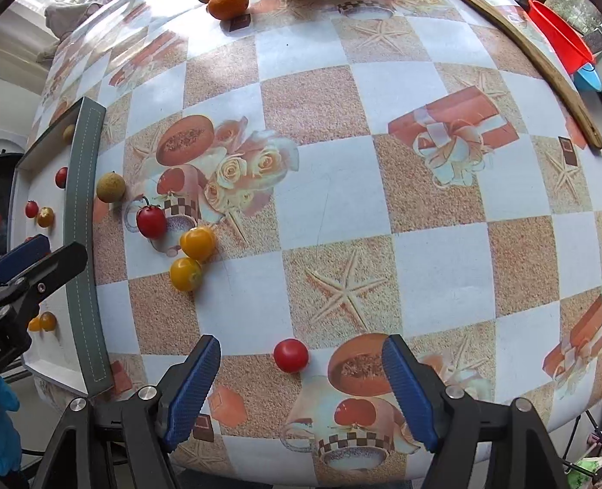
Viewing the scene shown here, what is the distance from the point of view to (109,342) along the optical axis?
18.0 cm

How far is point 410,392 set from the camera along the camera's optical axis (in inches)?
2.92

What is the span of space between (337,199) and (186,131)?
0.125 m

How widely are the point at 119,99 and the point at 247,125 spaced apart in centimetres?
17.1

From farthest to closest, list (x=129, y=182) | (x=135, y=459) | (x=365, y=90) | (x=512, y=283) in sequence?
(x=129, y=182) > (x=365, y=90) > (x=512, y=283) > (x=135, y=459)

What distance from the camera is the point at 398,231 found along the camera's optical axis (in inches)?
5.78

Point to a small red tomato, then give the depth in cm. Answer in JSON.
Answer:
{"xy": [291, 355], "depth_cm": 13.8}

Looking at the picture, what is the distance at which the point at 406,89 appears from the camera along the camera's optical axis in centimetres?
15.0

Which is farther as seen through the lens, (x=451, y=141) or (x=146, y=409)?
(x=451, y=141)

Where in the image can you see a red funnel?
[558,42]

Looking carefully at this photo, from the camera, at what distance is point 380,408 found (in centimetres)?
13.6

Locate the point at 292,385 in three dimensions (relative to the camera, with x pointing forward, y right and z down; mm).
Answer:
(150, -5, 88)

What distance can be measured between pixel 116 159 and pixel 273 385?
0.230 m

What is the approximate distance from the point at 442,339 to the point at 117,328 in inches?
9.79

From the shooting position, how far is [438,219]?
143 mm

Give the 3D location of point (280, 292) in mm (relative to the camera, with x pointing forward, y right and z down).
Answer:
(156, -12, 29)

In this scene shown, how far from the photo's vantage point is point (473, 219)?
13.9 centimetres

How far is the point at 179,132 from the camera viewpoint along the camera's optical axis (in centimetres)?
17.7

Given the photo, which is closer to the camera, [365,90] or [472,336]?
[472,336]
